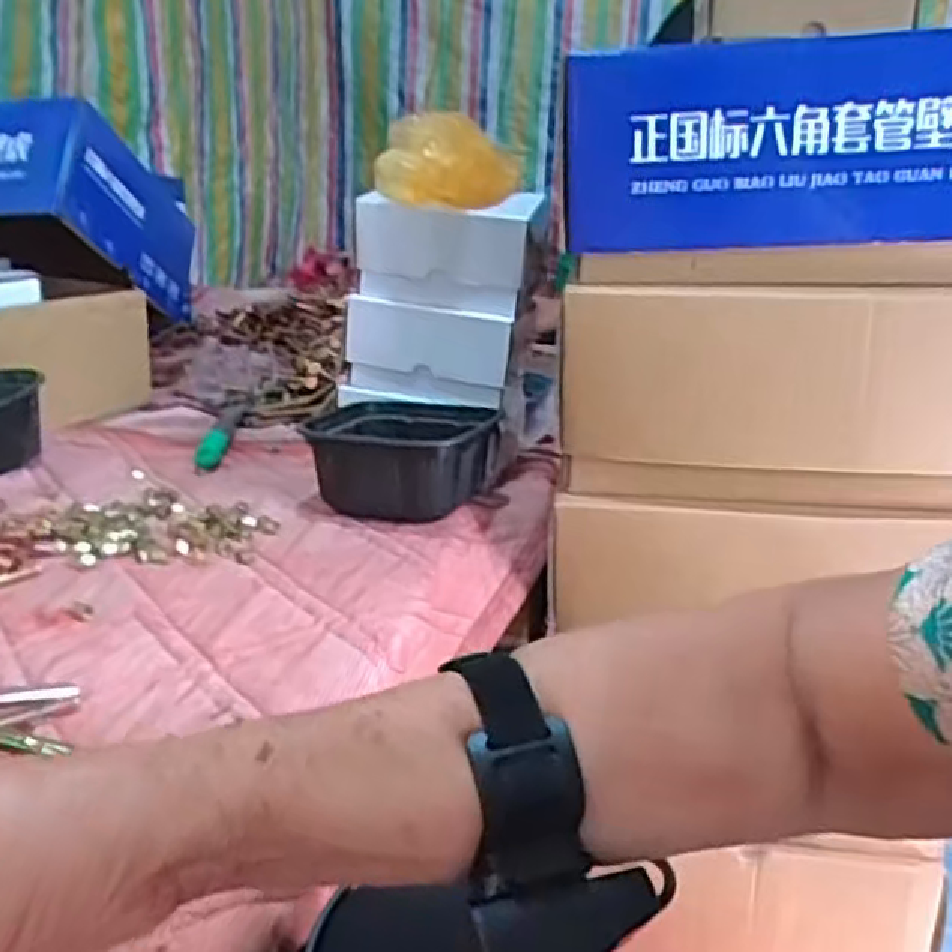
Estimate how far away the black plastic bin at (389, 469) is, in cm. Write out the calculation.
Opposite edges: (302, 435), (496, 450)
Physical size ≈ 18.8 cm
Size in the image = √((496 − 302)² + (450 − 435)²) = 195 px
Focal length ≈ 950 px
Depth = focal length × physical size ÷ size in the image = 950 × 18.8 ÷ 195 = 91.6 cm
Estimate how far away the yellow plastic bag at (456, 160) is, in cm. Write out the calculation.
Opposite edges: (374, 162), (521, 174)
Physical size ≈ 14.7 cm
Size in the image = √((521 − 374)² + (174 − 162)²) = 147 px
Depth = focal length × physical size ÷ size in the image = 950 × 14.7 ÷ 147 = 95.0 cm
